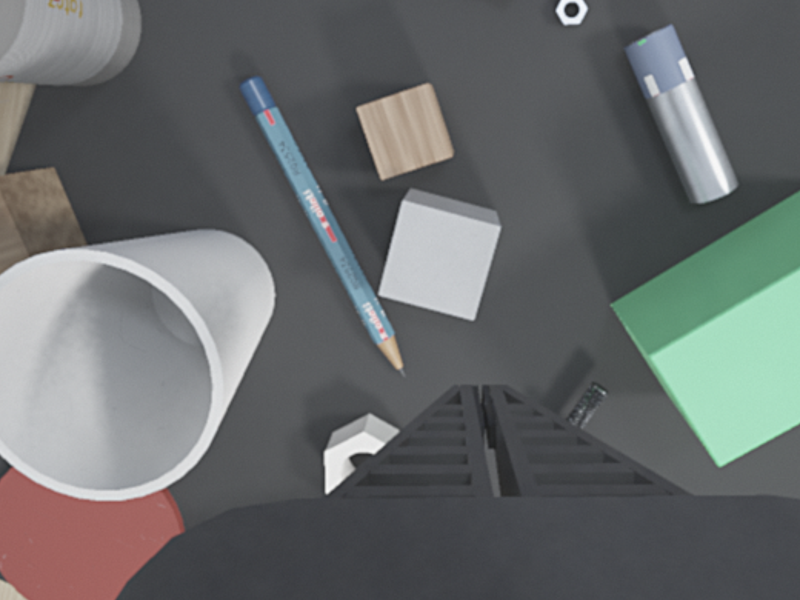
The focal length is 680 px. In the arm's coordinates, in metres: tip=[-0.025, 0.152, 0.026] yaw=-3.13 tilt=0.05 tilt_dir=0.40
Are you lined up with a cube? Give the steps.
Cube: pixel (440, 254)
Spot straight below the gripper: (474, 295)
Offset right in the image ≈ -0.012 m
Offset up in the image ≈ 0.015 m
Image right, in the arm's axes = (cos(yaw), sin(yaw)) = (cos(-3.13), sin(-3.13)) = (-1.000, -0.012)
Image up, in the arm's axes = (-sin(yaw), cos(yaw)) = (0.012, -1.000)
Move = offset right × image right + offset up × image up = -0.012 × (-1.000, -0.012) + 0.015 × (0.012, -1.000) = (0.012, -0.015) m
Goal = tip + move = (-0.025, 0.152) + (0.012, -0.015) = (-0.013, 0.137) m
Length of the move = √(0.012² + (-0.015)²) = 0.019 m
Lined up (within 0.02 m)? 0.019 < 0.02, so yes
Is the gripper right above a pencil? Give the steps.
Pencil: pixel (320, 217)
Spot straight below the gripper: (474, 295)
Offset right in the image ≈ -0.061 m
Offset up in the image ≈ 0.024 m
Image right, in the arm's axes = (cos(yaw), sin(yaw)) = (cos(-3.13), sin(-3.13)) = (-1.000, -0.012)
Image up, in the arm's axes = (-sin(yaw), cos(yaw)) = (0.012, -1.000)
Move = offset right × image right + offset up × image up = -0.061 × (-1.000, -0.012) + 0.024 × (0.012, -1.000) = (0.061, -0.023) m
Goal = tip + move = (-0.025, 0.152) + (0.061, -0.023) = (0.036, 0.129) m
Length of the move = √(0.061² + (-0.023)²) = 0.065 m
Lined up (within 0.02 m)? 0.065 ≥ 0.02, so no
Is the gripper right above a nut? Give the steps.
Nut: pixel (354, 440)
Spot straight below the gripper: (474, 295)
Offset right in the image ≈ -0.049 m
Offset up in the image ≈ -0.067 m
Image right, in the arm's axes = (cos(yaw), sin(yaw)) = (cos(-3.13), sin(-3.13)) = (-1.000, -0.012)
Image up, in the arm's axes = (-sin(yaw), cos(yaw)) = (0.012, -1.000)
Move = offset right × image right + offset up × image up = -0.049 × (-1.000, -0.012) + (-0.067) × (0.012, -1.000) = (0.048, 0.068) m
Goal = tip + move = (-0.025, 0.152) + (0.048, 0.068) = (0.023, 0.220) m
Length of the move = √(0.048² + 0.068²) = 0.083 m
Lined up (within 0.02 m)? 0.083 ≥ 0.02, so no
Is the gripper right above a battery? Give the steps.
Battery: pixel (682, 116)
Spot straight below the gripper: (474, 295)
Offset right in the image ≈ 0.075 m
Offset up in the image ≈ 0.062 m
Image right, in the arm's axes = (cos(yaw), sin(yaw)) = (cos(-3.13), sin(-3.13)) = (-1.000, -0.012)
Image up, in the arm's axes = (-sin(yaw), cos(yaw)) = (0.012, -1.000)
Move = offset right × image right + offset up × image up = 0.075 × (-1.000, -0.012) + 0.062 × (0.012, -1.000) = (-0.074, -0.063) m
Goal = tip + move = (-0.025, 0.152) + (-0.074, -0.063) = (-0.099, 0.089) m
Length of the move = √((-0.074)² + (-0.063)²) = 0.097 m
Lined up (within 0.02 m)? 0.097 ≥ 0.02, so no
